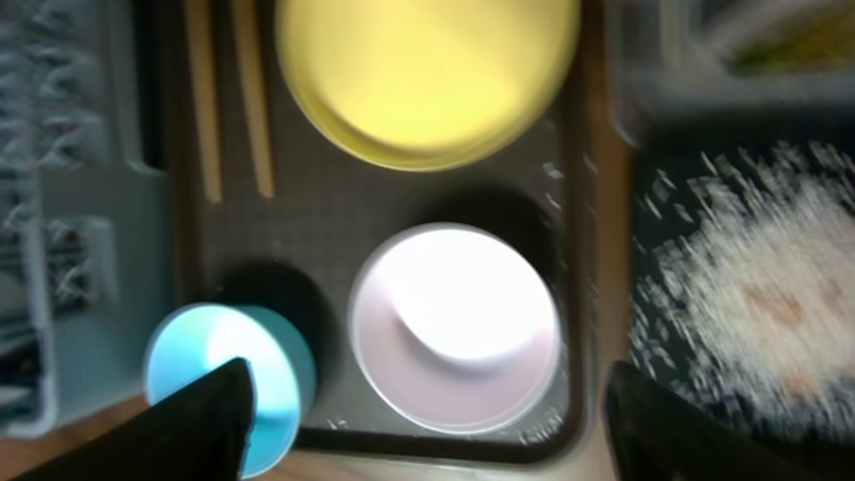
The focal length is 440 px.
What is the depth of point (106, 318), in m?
0.292
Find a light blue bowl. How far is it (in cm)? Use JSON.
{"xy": [209, 333], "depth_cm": 32.8}
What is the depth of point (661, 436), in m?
0.072
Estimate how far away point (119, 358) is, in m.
0.301
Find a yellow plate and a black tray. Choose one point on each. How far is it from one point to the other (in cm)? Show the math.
Yellow plate: at (422, 78), depth ≈ 28.5 cm
Black tray: at (274, 253), depth ≈ 32.5 cm
Offset across the image ≈ 16.1 cm
Depth offset = 32.5 - 28.5 = 4.0 cm
Distance = √(offset across the image² + depth offset²) = √(16.1² + 4.0²) = 16.6 cm
